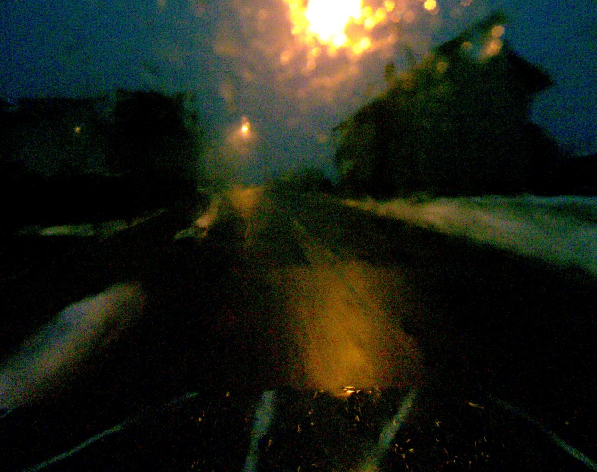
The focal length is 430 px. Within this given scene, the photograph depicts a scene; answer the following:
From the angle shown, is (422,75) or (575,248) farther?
(422,75)

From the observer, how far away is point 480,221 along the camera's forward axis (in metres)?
12.0

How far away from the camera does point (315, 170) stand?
57528 mm

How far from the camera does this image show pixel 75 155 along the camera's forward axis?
103 ft

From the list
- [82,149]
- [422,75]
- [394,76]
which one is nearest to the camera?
[422,75]

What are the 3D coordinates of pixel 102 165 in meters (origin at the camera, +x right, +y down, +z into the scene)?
(-17.92, -6.31, 37.20)

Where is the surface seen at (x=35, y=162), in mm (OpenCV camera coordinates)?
(-18601, -5098, 28548)

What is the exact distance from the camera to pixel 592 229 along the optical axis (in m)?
9.08

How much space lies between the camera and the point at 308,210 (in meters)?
19.9

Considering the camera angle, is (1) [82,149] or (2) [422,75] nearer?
(2) [422,75]

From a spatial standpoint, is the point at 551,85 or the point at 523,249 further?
the point at 551,85

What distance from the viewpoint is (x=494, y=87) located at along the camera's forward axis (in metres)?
28.0

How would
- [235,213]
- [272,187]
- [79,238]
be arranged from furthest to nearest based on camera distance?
[272,187] > [235,213] > [79,238]

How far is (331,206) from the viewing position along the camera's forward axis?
2232cm

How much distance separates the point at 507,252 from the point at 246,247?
5.37 meters

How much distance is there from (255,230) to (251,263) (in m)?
4.36

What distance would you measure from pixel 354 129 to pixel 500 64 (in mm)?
11188

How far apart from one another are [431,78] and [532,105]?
6.97 meters

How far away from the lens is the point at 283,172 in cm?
6061

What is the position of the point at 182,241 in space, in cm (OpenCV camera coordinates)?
(-275, 12, 997)

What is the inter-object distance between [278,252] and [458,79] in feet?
78.5

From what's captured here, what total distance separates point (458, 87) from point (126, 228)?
79.4 ft

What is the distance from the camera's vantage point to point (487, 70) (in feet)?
91.2
